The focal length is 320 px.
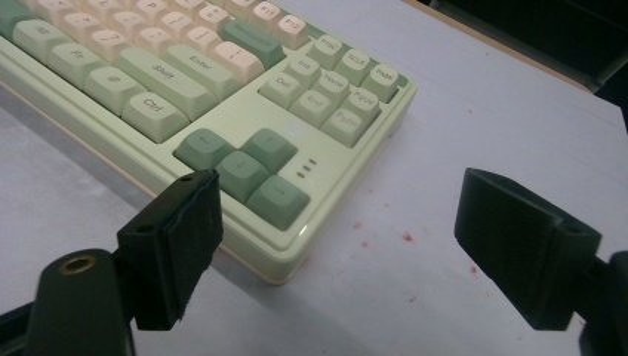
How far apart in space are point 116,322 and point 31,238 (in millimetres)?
102

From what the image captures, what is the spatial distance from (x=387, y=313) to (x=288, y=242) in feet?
0.182

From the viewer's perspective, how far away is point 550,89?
0.338 meters

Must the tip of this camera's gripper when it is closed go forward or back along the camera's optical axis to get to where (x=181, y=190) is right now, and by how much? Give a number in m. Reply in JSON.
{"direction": "back", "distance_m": 0.030}

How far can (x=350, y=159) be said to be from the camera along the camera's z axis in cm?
15.4

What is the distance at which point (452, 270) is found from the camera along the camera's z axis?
0.527 feet

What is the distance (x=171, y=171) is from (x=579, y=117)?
37.6 centimetres

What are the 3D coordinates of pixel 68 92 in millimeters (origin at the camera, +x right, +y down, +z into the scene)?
(-107, -38, 140)

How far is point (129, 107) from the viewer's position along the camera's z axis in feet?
0.444

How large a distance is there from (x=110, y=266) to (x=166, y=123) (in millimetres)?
87

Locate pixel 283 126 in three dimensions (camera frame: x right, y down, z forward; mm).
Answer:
(-14, -25, 157)

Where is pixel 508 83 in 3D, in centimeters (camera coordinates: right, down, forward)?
(19.6, -9.5, 31.9)

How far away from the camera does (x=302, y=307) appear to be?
13.0 cm

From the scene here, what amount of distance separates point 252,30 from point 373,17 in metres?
0.200

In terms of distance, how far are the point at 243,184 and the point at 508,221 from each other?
8.9 cm

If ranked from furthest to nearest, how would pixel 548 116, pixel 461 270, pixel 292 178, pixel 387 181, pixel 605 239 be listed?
pixel 548 116 → pixel 605 239 → pixel 387 181 → pixel 461 270 → pixel 292 178

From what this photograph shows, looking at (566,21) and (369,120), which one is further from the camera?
(566,21)

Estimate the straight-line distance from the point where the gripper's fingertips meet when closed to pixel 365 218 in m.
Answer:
0.059

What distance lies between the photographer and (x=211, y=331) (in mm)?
116

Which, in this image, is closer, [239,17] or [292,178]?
[292,178]

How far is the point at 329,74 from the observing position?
17.5 cm

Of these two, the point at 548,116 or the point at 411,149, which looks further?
the point at 548,116

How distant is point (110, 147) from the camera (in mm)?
134

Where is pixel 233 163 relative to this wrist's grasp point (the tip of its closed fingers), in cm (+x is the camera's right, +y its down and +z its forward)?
(-4.1, -1.4, 1.6)

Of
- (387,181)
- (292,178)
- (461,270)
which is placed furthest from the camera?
(387,181)

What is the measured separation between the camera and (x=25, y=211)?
0.125m

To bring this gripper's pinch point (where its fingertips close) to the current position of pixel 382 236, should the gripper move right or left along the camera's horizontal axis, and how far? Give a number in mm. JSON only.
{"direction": "right", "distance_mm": 27}
